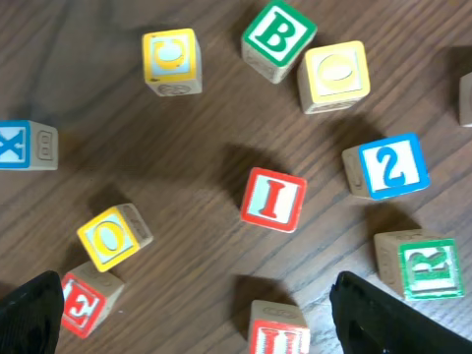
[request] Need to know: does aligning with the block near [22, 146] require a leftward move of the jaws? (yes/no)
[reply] Yes.
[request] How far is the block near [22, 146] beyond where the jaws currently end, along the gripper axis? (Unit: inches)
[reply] That'd be 4.5 inches.
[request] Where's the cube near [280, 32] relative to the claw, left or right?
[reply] I'd say right.
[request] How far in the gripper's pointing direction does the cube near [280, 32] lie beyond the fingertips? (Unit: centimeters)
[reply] 12.1 centimeters forward.
